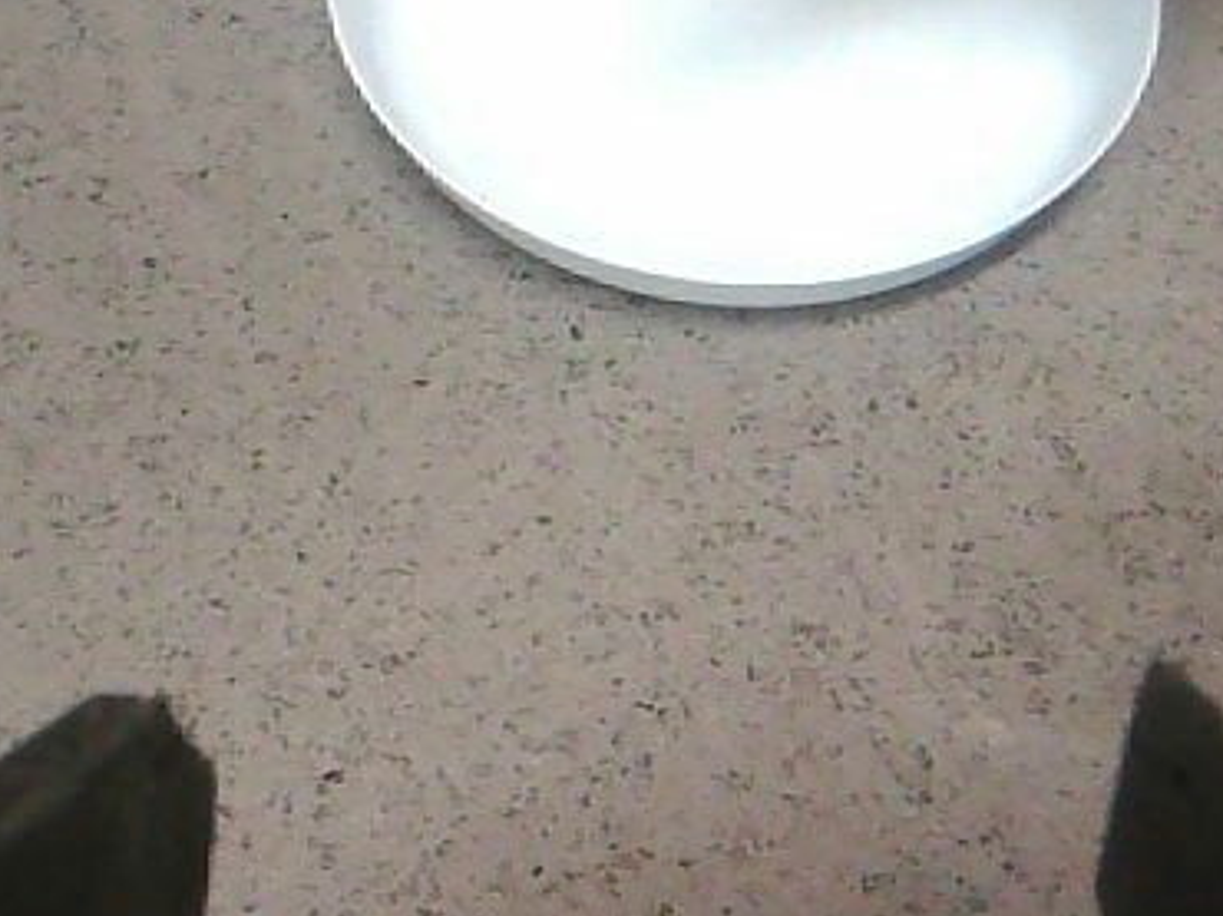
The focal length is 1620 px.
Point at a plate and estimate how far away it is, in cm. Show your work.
Location: (748, 18)
Opposite edges: (332, 18), (1158, 18)
Apparent size = 1158 - 332 = 826 px
Actual size: about 17.9 cm
Distance = focal length * actual size / apparent size = 1620 * 17.9 / 826 = 35.1 cm
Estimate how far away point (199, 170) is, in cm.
34.9
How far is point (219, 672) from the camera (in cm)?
28.7
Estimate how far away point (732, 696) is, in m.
0.288
